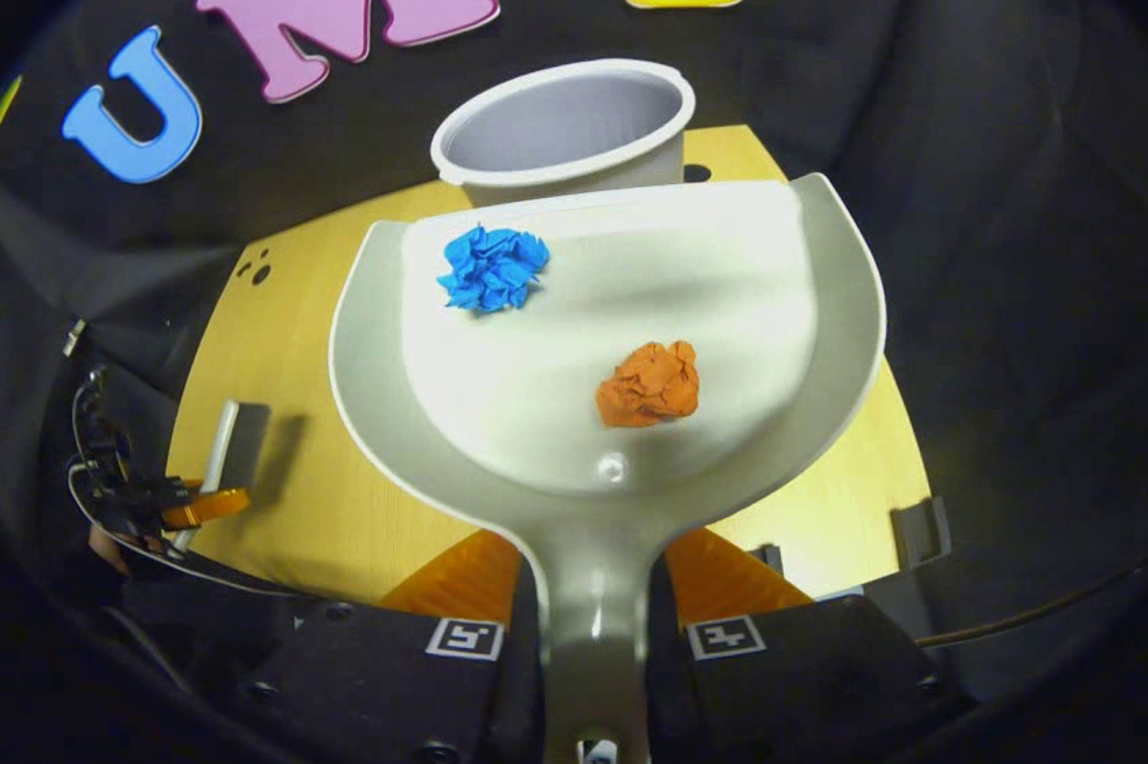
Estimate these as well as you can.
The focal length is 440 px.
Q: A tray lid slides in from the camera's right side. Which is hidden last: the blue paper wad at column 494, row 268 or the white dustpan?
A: the blue paper wad
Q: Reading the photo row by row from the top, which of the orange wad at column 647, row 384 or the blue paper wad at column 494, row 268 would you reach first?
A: the blue paper wad
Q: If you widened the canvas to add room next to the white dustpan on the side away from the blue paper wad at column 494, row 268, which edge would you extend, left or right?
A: right
